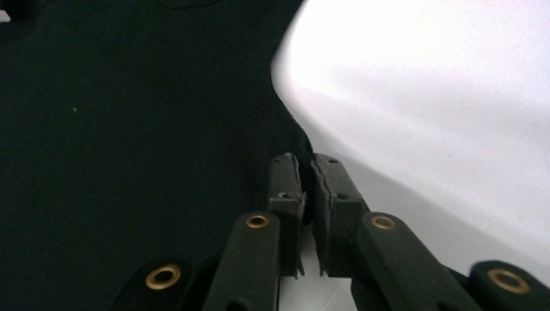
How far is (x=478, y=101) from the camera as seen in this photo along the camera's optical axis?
0.12 m

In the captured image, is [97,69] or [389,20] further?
[97,69]

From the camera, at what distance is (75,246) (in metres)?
0.14

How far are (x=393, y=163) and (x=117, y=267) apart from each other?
13.0 cm

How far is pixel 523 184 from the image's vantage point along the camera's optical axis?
104 mm

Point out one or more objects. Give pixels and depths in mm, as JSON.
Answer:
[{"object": "white sheet", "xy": [442, 97], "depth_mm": 127}]

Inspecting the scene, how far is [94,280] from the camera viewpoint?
12.5cm

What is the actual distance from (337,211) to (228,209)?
5.6 cm

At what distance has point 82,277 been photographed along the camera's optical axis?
0.423 ft

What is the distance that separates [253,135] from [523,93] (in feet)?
0.39

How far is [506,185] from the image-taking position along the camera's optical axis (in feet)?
0.34

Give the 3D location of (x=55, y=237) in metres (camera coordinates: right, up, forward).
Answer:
(-0.121, -0.045, 0.154)

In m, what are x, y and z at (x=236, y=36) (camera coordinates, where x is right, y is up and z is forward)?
(-0.024, 0.077, 0.181)

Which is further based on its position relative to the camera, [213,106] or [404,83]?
[213,106]

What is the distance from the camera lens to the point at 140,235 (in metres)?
0.13

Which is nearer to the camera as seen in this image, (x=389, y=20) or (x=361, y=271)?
(x=361, y=271)

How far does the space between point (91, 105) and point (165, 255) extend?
0.447ft

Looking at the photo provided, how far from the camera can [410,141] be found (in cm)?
12.3
